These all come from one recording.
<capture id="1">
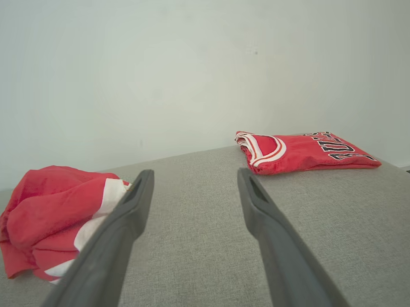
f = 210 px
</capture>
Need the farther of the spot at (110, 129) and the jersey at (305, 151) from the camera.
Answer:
Looks like the spot at (110, 129).
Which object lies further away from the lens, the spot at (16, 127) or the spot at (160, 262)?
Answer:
The spot at (16, 127) sits farther back.
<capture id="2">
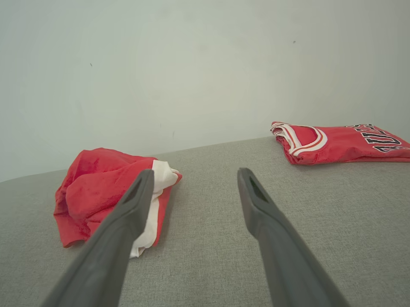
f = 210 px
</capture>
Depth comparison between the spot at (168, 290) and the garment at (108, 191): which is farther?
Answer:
The garment at (108, 191) is further away.
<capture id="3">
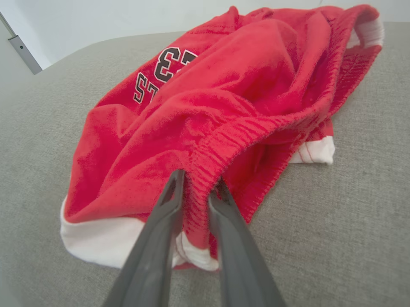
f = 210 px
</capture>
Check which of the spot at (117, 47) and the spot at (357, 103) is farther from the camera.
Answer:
The spot at (117, 47) is further away.
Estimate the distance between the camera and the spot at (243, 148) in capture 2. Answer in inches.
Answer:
Estimated at 17.7 inches.
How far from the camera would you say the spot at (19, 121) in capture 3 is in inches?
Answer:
Approximately 11.9 inches.
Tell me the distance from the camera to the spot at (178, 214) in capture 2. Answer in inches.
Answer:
Roughly 10.9 inches from the viewpoint.
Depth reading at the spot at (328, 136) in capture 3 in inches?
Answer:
Roughly 5.3 inches from the viewpoint.
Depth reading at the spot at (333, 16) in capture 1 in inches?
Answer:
About 23.1 inches.
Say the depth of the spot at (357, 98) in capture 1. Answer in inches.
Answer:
Depth: 26.4 inches.
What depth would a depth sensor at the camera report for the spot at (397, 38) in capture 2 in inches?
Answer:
Maybe 22.3 inches.
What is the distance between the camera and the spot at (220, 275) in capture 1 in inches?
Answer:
7.8 inches from the camera.
